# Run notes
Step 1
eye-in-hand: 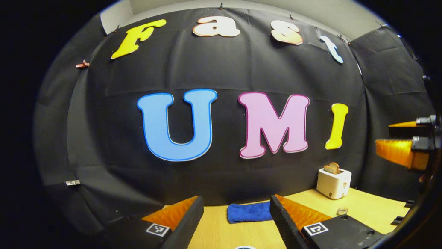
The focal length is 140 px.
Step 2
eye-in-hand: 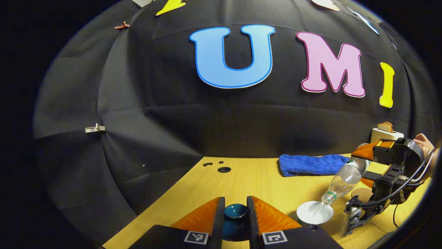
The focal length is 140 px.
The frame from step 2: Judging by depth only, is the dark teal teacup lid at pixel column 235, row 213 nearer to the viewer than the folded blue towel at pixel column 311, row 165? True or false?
True.
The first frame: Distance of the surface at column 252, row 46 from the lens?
22.9 in.
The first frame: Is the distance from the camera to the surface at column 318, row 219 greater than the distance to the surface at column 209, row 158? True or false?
False.
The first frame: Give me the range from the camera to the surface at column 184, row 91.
21.5 in.
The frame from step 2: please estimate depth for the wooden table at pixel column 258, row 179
16.9 in.
